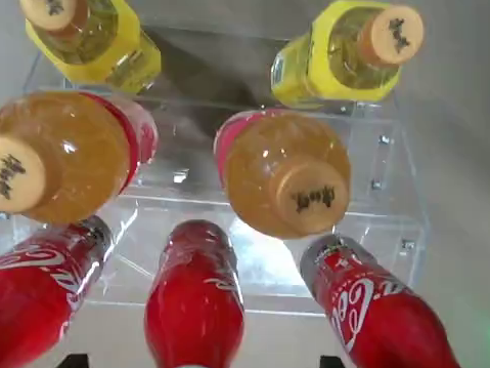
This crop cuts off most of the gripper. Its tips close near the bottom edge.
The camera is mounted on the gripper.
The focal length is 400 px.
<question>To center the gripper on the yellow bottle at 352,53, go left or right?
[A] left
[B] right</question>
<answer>B</answer>
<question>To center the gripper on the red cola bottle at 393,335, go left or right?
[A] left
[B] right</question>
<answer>B</answer>
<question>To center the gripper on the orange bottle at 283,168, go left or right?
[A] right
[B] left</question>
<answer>A</answer>
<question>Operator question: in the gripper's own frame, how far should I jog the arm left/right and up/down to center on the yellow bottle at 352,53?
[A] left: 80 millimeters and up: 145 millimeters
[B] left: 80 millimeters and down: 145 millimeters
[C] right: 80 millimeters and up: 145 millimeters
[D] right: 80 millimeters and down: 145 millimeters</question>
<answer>C</answer>
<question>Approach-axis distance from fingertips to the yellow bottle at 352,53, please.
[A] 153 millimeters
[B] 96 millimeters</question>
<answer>B</answer>
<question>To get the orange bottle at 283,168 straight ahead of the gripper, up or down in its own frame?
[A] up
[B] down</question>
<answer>A</answer>
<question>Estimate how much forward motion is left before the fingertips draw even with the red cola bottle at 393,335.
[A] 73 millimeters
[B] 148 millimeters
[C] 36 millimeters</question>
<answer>C</answer>
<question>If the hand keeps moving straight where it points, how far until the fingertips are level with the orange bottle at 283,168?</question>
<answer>10 millimeters</answer>
